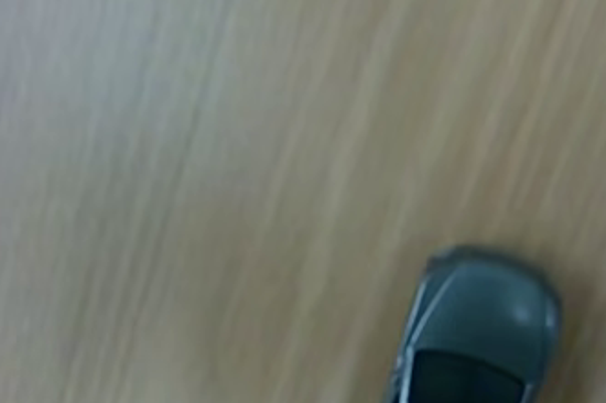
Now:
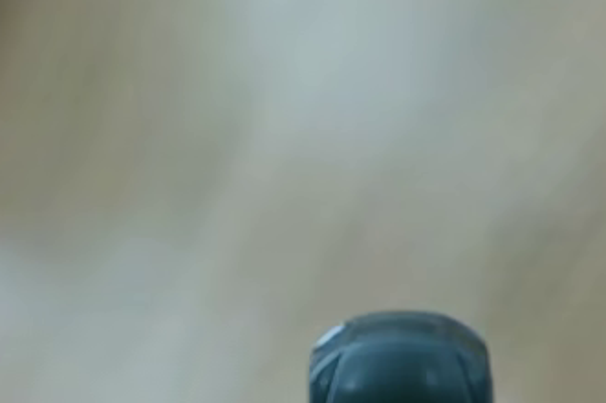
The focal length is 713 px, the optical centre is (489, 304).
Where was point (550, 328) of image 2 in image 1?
[153, 292]
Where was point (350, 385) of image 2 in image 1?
moved
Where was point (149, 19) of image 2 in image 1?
out of view
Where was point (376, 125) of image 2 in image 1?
out of view
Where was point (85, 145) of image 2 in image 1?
out of view
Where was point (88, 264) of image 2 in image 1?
out of view
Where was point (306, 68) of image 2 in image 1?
out of view
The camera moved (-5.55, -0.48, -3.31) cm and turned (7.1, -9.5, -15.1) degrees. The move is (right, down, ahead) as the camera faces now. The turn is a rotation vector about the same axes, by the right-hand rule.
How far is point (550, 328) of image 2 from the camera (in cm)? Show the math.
Same point in image 1: (153, 292)
Lens distortion: small
With the camera's turn undone = (153, 292) rotated by (-7.1, 9.5, 15.1) degrees = (290, 311)
Disparity in x = 290 - 550 = -260 px
Pixels from centre = 290 - 489 = -199 px
Depth = (focal length × move right - pixels from centre × move ahead) / disparity = (713 × (-5.55) - (-199) × (-3.31)) / (-260) = (-3957.15 - 658.69) / (-260) = -4615.84 / (-260) = 17.8 cm
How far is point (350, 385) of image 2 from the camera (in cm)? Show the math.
Same point in image 1: it moved, so can't triangulate
Depth ≈ 9.9 cm
